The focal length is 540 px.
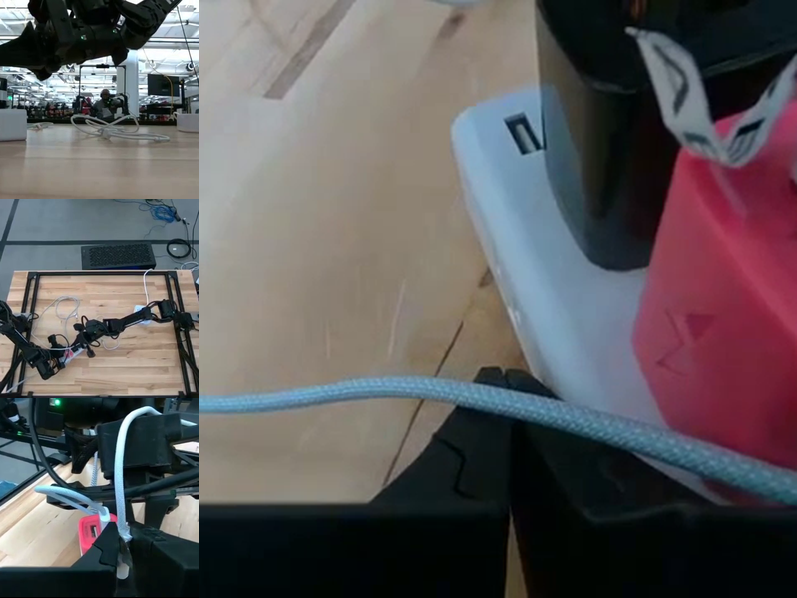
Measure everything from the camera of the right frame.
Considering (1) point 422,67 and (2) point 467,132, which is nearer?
(2) point 467,132

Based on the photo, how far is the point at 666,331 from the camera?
3.80 inches

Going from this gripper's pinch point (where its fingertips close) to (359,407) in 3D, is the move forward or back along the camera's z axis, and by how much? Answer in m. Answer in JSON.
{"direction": "forward", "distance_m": 0.028}

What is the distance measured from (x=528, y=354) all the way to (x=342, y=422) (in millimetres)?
52

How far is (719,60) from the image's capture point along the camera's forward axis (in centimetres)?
8.9

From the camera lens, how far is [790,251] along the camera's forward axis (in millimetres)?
71

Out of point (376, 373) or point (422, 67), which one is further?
point (422, 67)

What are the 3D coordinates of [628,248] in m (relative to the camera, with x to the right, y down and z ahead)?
(0.027, -0.011, 0.116)

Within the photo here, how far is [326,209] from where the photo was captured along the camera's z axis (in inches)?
6.84

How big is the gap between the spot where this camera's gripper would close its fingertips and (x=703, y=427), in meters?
0.037

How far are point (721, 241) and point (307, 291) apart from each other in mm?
121

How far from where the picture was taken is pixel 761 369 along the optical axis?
2.91 inches

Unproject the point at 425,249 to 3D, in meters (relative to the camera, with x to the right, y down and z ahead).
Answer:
(-0.022, -0.015, 0.162)

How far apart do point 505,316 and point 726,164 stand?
0.082m

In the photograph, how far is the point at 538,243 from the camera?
128 mm

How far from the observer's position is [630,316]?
117 mm

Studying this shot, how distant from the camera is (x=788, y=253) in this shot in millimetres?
71

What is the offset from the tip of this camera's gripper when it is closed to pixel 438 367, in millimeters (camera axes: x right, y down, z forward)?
(-17, -2, 32)

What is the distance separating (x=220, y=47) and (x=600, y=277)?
0.213 m

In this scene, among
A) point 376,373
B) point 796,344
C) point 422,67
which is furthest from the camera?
point 422,67

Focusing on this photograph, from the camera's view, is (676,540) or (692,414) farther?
(692,414)

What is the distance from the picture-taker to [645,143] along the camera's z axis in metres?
0.094

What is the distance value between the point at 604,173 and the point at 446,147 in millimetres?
94

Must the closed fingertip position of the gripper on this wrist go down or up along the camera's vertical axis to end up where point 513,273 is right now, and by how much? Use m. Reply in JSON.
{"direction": "up", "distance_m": 0.026}

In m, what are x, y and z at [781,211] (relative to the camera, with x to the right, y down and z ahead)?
(0.037, -0.011, 0.073)

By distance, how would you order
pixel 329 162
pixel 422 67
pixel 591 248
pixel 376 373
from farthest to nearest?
1. pixel 422 67
2. pixel 329 162
3. pixel 376 373
4. pixel 591 248

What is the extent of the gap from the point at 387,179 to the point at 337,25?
9.9cm
